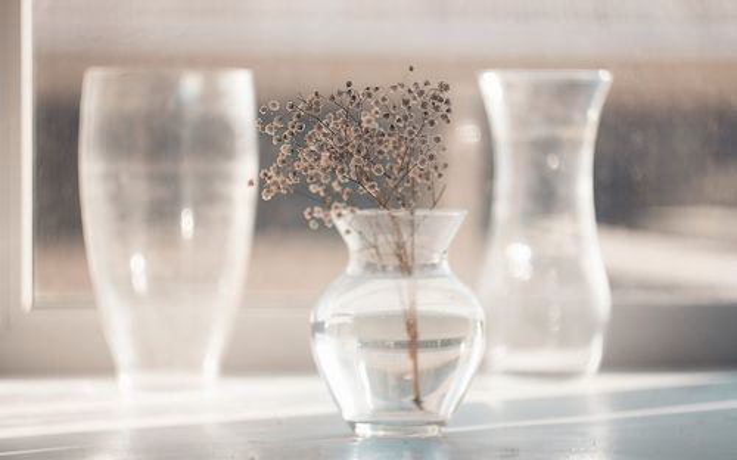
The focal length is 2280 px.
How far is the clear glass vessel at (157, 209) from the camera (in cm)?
161.2
